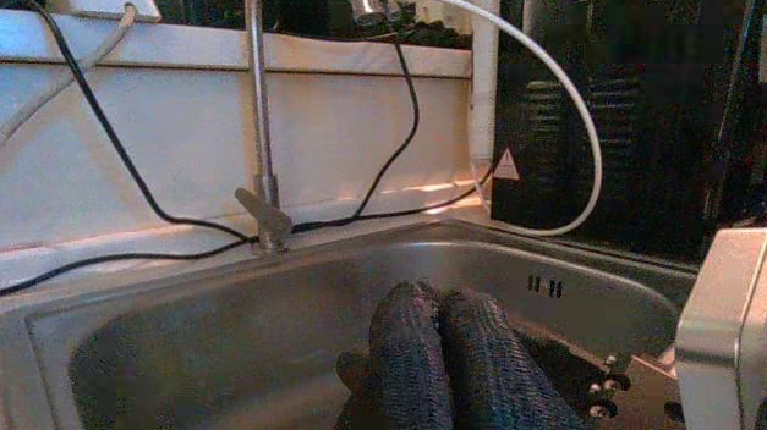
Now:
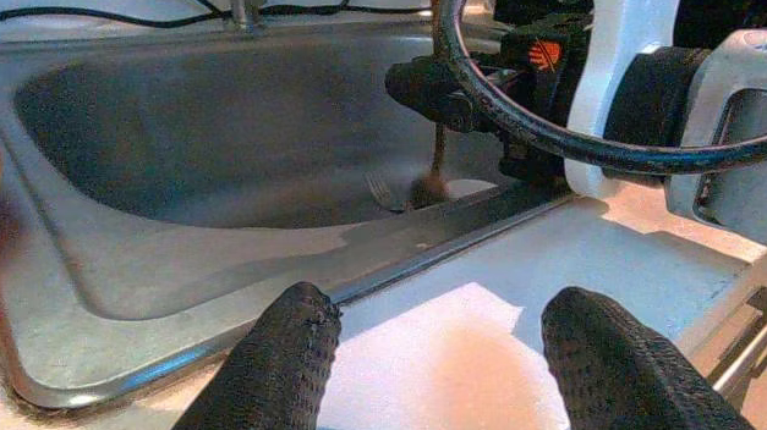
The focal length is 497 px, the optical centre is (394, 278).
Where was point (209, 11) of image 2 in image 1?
[238, 239]
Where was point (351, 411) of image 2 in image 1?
out of view
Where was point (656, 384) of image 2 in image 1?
on the gripper
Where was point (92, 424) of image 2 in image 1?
out of view
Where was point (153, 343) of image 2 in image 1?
out of view
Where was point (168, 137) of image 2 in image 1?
[199, 361]
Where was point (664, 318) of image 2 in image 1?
out of view
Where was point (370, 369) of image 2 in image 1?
out of view
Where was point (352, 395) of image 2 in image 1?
out of view
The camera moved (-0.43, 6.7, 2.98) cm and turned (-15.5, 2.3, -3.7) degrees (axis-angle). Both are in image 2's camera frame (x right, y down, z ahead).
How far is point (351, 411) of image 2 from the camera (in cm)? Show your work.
Match in image 1: out of view, so can't triangulate
Depth by eye ≈ 11.9 cm
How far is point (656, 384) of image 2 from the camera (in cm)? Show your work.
Match in image 1: it moves with the camera, so can't triangulate
Depth by eye ≈ 6.8 cm
